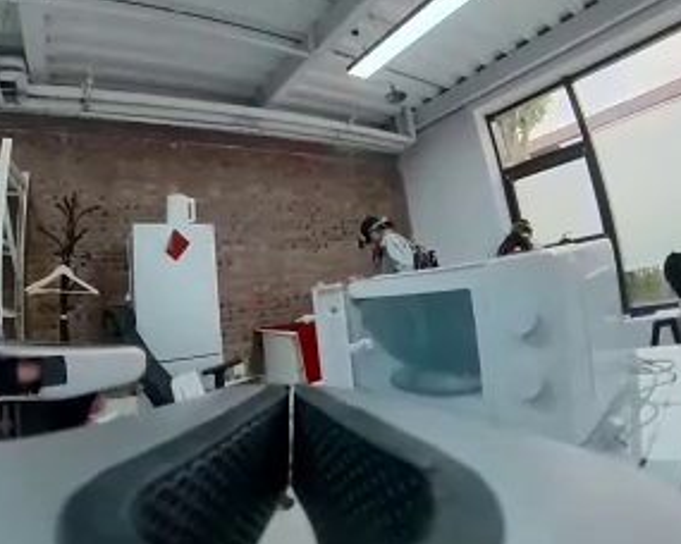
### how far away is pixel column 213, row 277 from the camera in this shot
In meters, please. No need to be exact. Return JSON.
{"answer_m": 2.20}

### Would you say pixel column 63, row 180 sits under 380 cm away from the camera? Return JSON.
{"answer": true}

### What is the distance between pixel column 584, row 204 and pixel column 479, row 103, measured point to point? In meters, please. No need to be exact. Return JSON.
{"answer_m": 1.40}

